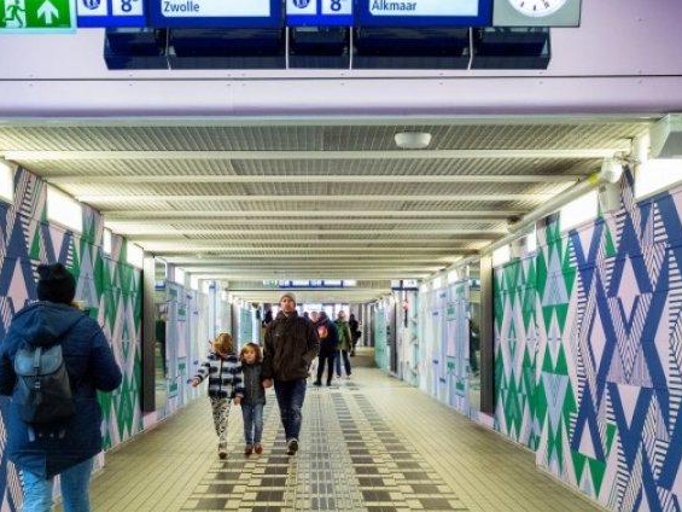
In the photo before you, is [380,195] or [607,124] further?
[380,195]

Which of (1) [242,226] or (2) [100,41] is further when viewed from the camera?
(1) [242,226]

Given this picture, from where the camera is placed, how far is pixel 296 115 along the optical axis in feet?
16.8

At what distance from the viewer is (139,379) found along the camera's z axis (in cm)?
1217

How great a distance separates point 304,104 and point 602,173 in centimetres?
259

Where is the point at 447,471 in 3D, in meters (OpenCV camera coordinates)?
(1.02, 2.07, 8.97)

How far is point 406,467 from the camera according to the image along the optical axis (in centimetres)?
916

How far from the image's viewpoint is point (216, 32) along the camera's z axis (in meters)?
4.13

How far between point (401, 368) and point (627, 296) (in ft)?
63.8

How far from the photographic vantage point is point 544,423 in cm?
916

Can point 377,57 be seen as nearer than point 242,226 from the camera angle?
Yes

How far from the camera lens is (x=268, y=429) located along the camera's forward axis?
493 inches

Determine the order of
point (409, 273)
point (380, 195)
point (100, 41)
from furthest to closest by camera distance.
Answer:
point (409, 273) → point (380, 195) → point (100, 41)

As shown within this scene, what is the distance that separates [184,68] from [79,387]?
5.29 ft

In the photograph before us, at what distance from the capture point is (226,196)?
8.78 metres

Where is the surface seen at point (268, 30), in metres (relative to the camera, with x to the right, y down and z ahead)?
(-0.32, -1.00, 4.15)

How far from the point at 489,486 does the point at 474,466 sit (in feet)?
3.76

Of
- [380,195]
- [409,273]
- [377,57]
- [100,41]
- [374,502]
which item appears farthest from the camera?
[409,273]

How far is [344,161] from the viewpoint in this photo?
7.15 metres

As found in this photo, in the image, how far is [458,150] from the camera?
21.8 feet

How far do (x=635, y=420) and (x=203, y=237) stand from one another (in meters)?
7.18

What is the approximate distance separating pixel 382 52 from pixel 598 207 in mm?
3608

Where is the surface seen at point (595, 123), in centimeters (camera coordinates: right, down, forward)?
(149, -77, 553)
